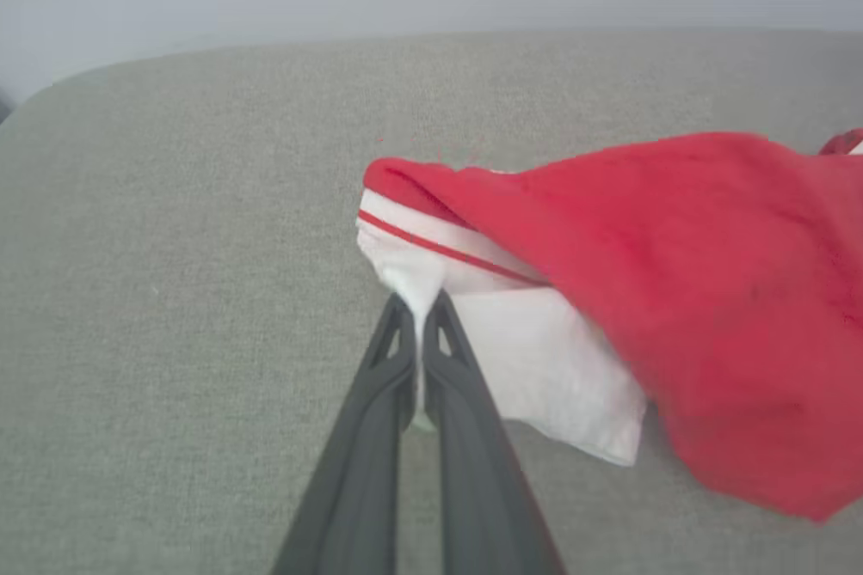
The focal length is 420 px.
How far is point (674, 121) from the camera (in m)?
0.284
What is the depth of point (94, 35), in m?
0.509
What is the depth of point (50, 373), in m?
0.193
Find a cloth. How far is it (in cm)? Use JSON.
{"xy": [748, 302], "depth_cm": 13.8}
